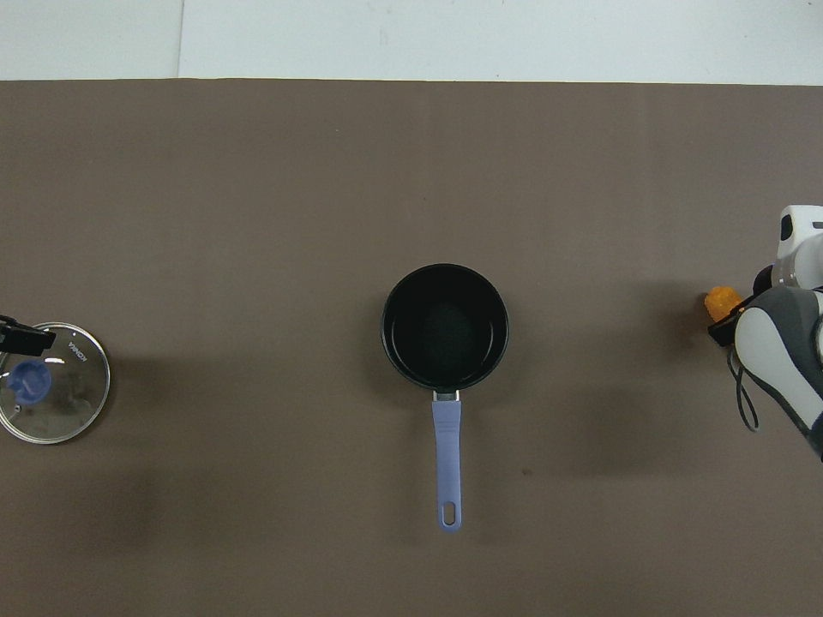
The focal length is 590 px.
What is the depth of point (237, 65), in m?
0.934
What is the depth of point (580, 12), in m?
0.958
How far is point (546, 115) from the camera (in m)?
0.929
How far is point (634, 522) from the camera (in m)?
0.844
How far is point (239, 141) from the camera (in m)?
0.915
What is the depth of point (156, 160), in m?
0.904
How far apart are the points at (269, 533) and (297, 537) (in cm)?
4.0
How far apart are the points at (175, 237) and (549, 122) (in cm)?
60.6
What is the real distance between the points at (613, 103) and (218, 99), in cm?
62.3
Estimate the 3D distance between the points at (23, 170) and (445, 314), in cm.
68.4
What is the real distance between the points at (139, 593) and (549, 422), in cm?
62.1
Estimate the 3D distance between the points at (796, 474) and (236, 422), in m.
0.819
